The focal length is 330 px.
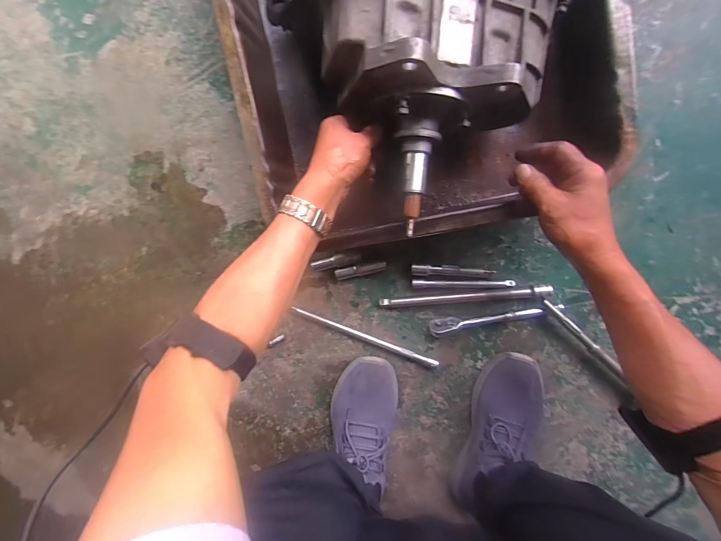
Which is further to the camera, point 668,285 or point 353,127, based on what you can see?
point 668,285

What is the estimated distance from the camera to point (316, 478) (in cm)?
57.4

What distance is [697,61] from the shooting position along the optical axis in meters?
0.428

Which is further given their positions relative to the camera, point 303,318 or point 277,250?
point 303,318

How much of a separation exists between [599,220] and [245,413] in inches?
23.10

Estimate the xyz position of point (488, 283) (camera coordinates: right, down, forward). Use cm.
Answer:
(19.2, 2.0, 50.3)

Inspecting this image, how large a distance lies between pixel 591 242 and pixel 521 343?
0.814 feet

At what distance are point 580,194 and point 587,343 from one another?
0.906ft

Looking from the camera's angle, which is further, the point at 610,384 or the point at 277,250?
the point at 610,384

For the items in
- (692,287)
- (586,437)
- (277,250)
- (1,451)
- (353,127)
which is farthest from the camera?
(1,451)

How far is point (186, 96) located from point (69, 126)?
0.702 ft

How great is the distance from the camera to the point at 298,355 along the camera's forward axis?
0.566 meters

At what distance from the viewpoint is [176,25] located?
1.629 ft

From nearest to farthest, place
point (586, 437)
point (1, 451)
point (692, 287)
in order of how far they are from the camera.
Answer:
point (692, 287)
point (586, 437)
point (1, 451)

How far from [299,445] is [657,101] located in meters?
0.735

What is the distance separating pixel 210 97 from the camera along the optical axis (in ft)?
1.665

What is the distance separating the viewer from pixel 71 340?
2.036 ft

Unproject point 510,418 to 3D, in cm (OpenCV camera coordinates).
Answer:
(21.4, 21.1, 47.7)

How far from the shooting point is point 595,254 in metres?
0.315

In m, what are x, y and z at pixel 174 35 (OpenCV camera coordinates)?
(-0.278, -0.350, 0.500)

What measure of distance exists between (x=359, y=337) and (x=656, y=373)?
0.365 meters

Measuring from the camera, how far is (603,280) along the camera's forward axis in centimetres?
32.1

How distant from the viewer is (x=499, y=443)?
1.524ft
